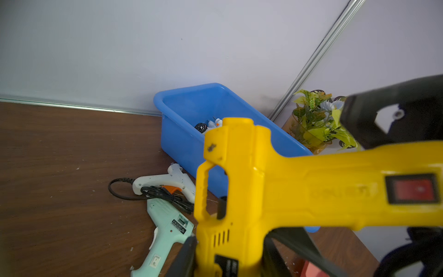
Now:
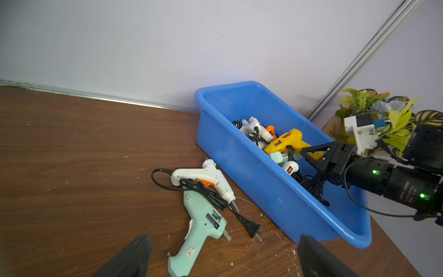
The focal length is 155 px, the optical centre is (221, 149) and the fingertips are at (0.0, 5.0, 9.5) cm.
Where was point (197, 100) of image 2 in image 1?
[156, 105]
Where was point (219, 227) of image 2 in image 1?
[186, 232]
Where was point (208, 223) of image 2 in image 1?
[174, 229]
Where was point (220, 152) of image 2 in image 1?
[186, 155]
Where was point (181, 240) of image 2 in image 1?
[146, 251]
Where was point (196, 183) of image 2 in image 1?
[159, 190]
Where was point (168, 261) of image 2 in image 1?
[130, 276]
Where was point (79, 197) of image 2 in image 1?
[16, 221]
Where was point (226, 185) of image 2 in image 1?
[193, 188]
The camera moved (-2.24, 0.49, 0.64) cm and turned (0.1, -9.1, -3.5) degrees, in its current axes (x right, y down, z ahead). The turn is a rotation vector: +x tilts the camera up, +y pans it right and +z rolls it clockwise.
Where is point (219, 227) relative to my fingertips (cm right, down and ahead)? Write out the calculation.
Same point in image 1: (186, 232)
Lens distortion: small, but non-square pixels can throw off triangulation
Estimated depth ≈ 26.5 cm
Right of the camera ≈ -0.4 cm
Down from the camera ≈ 12.4 cm
From the fingertips = (right, down, depth) - fingertips = (-0.4, 12.4, 26.5) - (0.0, 5.0, 9.5) = (-0.4, 7.4, 17.0) cm
Between the fingers? no
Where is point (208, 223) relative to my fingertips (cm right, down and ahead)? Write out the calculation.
Same point in image 1: (174, 229)
Lens distortion: small, but non-square pixels can throw off triangulation
Estimated depth ≈ 26.2 cm
Right of the camera ≈ -2.3 cm
Down from the camera ≈ 11.6 cm
From the fingertips = (right, down, depth) - fingertips = (-2.3, 11.6, 26.2) - (0.0, 5.0, 9.5) = (-2.3, 6.6, 16.7) cm
Between the fingers? no
